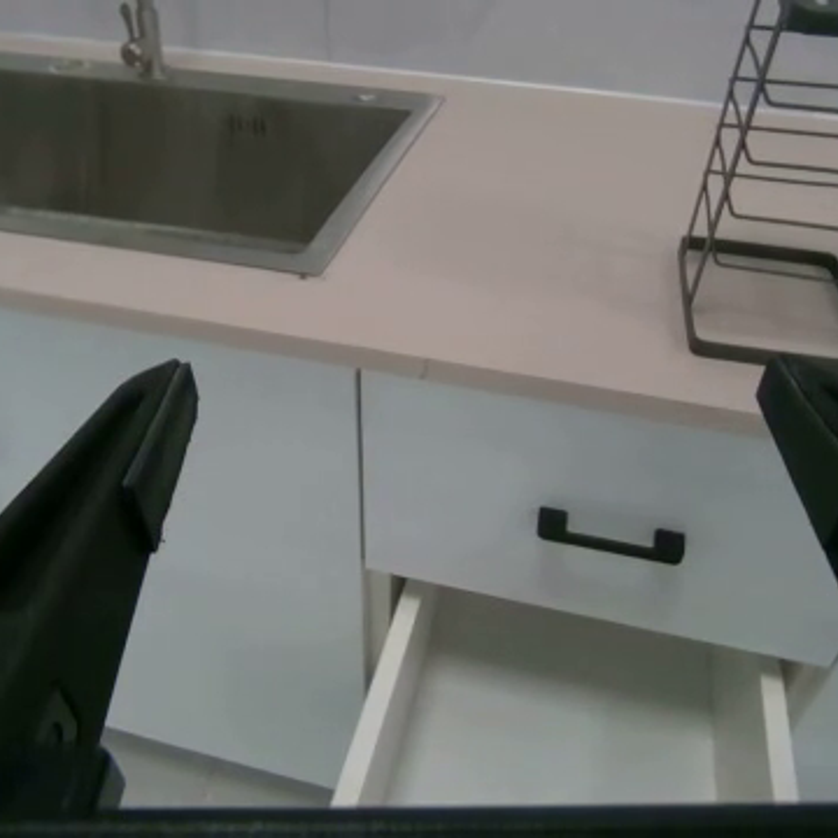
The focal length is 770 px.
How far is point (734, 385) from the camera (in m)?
0.463
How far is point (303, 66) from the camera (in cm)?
94.7
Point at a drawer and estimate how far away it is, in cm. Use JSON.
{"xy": [536, 706], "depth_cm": 73.7}
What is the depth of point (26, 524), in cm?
9.1
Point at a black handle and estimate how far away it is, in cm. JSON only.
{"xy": [666, 550], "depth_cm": 52.7}
